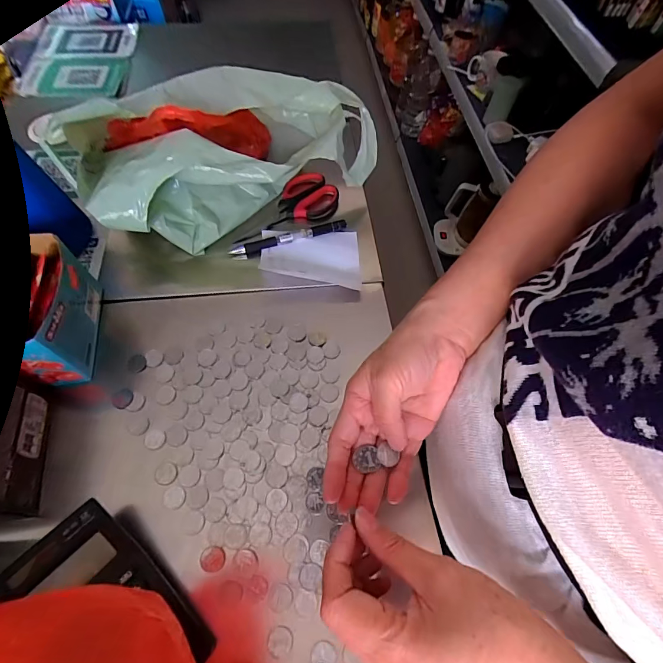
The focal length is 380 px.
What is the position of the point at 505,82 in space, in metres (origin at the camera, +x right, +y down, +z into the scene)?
(0.475, -0.680, 1.035)

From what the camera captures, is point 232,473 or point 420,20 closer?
point 232,473

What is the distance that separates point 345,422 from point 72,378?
0.256m

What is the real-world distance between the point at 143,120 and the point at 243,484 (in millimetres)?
378

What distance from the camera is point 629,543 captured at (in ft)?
0.591

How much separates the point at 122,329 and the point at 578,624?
440 millimetres

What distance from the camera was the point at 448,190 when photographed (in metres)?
1.474

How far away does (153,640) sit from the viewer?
0.520 ft

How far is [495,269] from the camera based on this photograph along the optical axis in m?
0.277

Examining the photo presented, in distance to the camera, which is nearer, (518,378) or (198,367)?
(518,378)

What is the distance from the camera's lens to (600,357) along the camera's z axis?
0.503 ft

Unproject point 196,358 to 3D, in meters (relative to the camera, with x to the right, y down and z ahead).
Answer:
(-0.134, 0.027, 0.375)

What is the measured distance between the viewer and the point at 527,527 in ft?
0.777

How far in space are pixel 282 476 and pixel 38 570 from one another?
0.575 ft

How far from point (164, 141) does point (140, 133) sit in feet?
0.183

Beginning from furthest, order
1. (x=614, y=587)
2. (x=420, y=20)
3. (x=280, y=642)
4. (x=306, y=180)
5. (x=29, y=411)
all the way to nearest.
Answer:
(x=420, y=20), (x=306, y=180), (x=29, y=411), (x=280, y=642), (x=614, y=587)

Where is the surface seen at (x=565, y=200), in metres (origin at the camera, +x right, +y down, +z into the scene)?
(0.163, -0.091, 0.263)

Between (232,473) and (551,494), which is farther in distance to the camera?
(232,473)

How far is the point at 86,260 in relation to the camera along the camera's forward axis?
427 millimetres

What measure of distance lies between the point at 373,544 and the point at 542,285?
0.193 meters

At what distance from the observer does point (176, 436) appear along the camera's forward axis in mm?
338

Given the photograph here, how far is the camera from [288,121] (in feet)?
1.585

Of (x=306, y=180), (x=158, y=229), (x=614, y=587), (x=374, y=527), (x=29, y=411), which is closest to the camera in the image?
(x=614, y=587)
